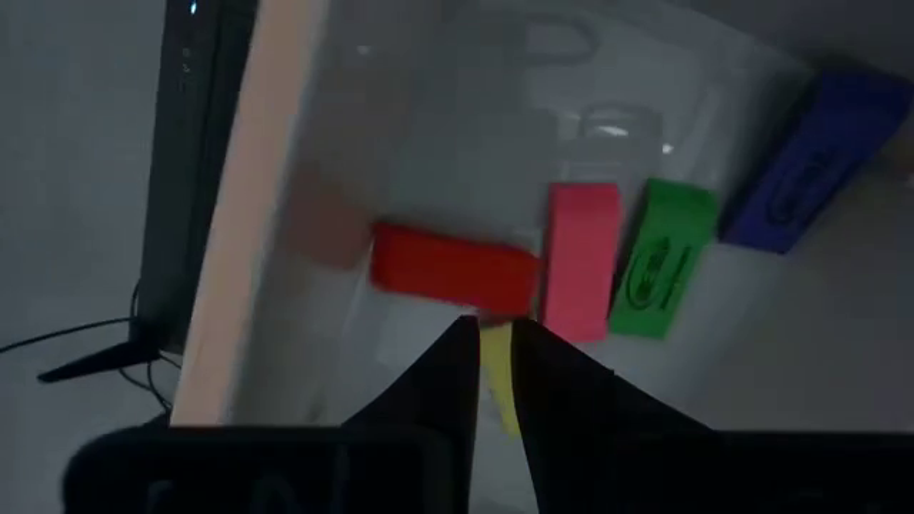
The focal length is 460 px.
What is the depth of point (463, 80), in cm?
11.7
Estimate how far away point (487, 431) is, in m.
0.162
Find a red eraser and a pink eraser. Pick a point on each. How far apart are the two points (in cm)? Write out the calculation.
Red eraser: pixel (446, 269), depth ≈ 13.4 cm
Pink eraser: pixel (586, 204), depth ≈ 12.5 cm
Gap across the image ≈ 4.2 cm
Depth gap = 13.4 - 12.5 = 0.9 cm
Straight-line distance = √(gap across the image² + depth gap²) = √(4.2² + 0.9²) = 4.3 cm
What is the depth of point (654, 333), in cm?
14.4
